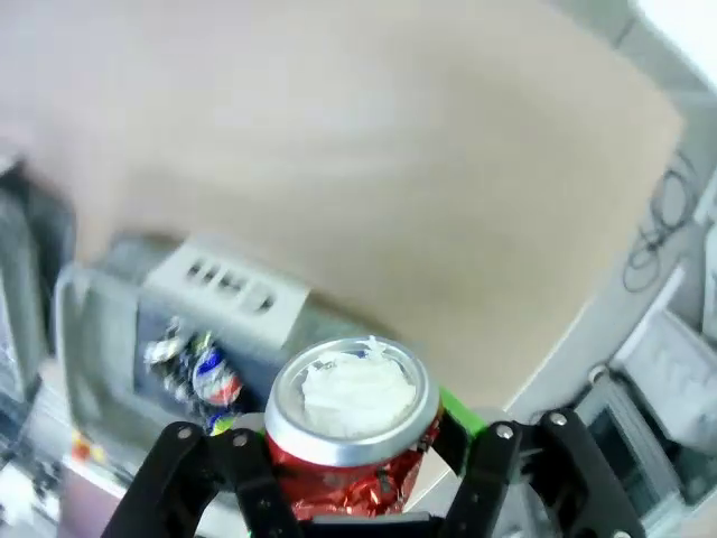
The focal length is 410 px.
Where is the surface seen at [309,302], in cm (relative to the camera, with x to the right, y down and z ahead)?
(-4.0, 2.0, 32.8)

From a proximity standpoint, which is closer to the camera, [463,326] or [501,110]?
[501,110]

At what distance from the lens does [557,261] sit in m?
0.299

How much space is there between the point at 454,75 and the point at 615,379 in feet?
4.626

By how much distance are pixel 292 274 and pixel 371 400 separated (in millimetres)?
225

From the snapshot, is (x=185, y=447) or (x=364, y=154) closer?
(x=185, y=447)

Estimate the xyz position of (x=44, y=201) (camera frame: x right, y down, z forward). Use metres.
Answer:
(-0.311, -0.075, 0.309)

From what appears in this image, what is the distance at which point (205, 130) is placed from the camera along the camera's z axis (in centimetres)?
28.2

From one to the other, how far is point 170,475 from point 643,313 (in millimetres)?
1594

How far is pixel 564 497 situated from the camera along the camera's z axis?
8.8cm

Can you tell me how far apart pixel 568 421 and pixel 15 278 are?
15.46 inches

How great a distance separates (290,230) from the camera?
0.310 meters

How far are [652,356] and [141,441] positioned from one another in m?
1.491

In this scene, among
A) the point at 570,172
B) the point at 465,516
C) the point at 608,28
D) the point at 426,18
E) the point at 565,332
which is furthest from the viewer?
the point at 608,28

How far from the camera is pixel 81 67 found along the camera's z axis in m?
0.263

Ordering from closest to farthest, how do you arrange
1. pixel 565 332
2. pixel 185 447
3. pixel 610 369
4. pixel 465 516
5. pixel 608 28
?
1. pixel 465 516
2. pixel 185 447
3. pixel 565 332
4. pixel 608 28
5. pixel 610 369

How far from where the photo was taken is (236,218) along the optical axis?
309 millimetres

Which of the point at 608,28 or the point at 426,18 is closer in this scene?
the point at 426,18

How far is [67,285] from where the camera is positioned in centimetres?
25.5

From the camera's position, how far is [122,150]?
29.3 cm

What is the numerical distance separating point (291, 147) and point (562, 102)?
20.3 centimetres

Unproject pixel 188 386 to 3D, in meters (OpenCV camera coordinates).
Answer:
(-0.150, 0.096, 0.328)

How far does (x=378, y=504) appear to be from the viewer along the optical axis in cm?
10.2
